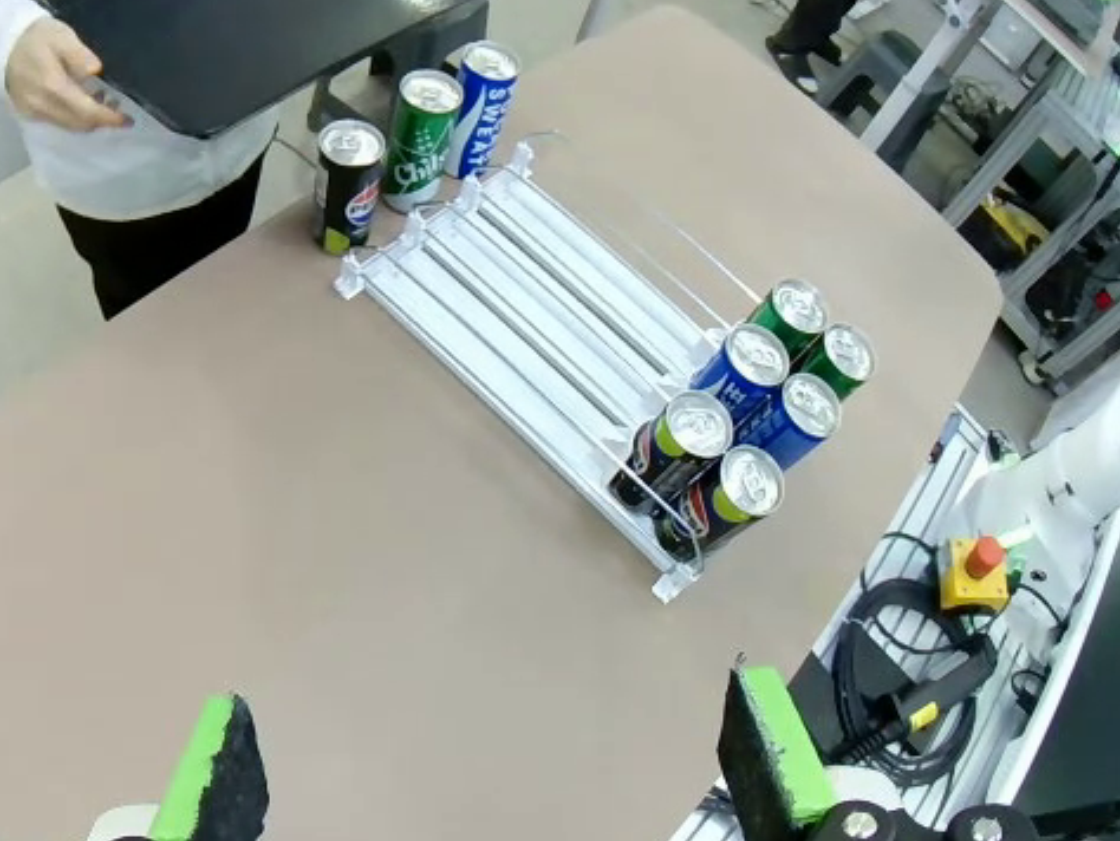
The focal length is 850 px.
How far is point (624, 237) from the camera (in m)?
0.796
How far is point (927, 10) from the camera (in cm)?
283.7
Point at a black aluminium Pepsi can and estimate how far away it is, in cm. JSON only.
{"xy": [348, 175], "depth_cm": 63.8}
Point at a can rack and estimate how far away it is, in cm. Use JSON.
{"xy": [575, 341], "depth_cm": 73.1}
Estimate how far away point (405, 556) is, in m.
0.634
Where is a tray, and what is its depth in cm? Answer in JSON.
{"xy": [213, 17], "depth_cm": 59.9}
